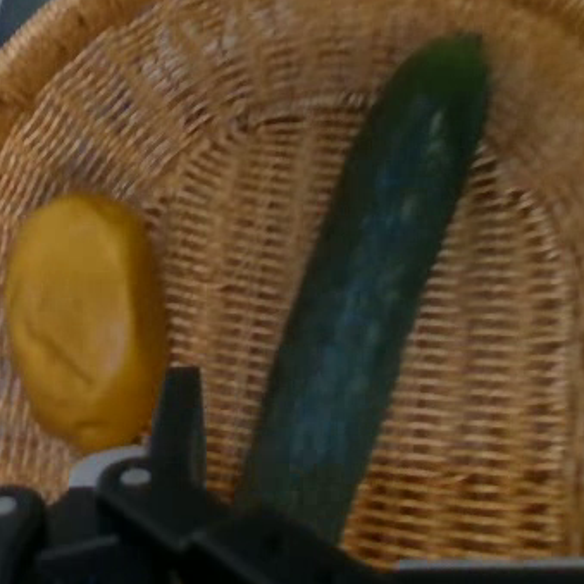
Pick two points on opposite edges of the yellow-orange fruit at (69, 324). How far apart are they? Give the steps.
Actual span ≈ 5.5 cm
Edges: (7, 334), (164, 310)
Apparent span = sqrt((164 - 7)^2 + (334 - 310)^2) = 159 px
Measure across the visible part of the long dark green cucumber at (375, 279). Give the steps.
Actual span ≈ 3.8 cm
Edges: (311, 257), (421, 295)
Apparent span = sqrt((421 - 311)^2 + (295 - 257)^2) = 116 px
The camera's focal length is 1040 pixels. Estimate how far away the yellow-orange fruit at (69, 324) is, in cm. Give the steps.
Depth = focal length * actual span / apparent span = 1040 * 5.5 / 159 = 36.0 cm
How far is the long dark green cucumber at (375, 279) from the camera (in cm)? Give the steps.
Depth = focal length * actual span / apparent span = 1040 * 3.8 / 116 = 34.1 cm
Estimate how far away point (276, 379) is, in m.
0.33
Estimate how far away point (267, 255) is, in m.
0.39
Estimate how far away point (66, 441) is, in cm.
36.2
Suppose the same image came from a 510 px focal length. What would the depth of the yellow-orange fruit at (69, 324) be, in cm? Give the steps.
Depth = focal length * actual span / apparent span = 510 * 5.5 / 159 = 17.6 cm
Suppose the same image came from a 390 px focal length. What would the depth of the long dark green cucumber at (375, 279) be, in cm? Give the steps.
Depth = focal length * actual span / apparent span = 390 * 3.8 / 116 = 12.8 cm
